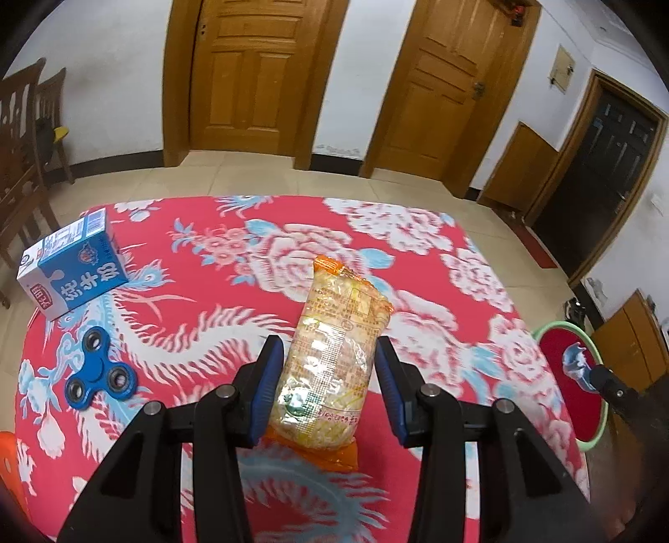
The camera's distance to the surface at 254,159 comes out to 61.8 inches.
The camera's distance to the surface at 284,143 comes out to 63.4 inches.
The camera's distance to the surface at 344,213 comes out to 12.8 inches.
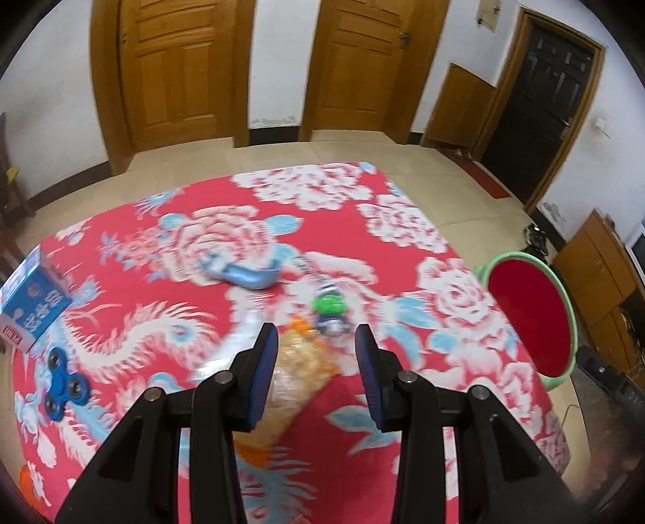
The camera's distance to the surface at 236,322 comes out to 7.4 inches.
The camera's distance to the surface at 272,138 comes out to 59.3 inches.
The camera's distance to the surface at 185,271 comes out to 8.2 inches.
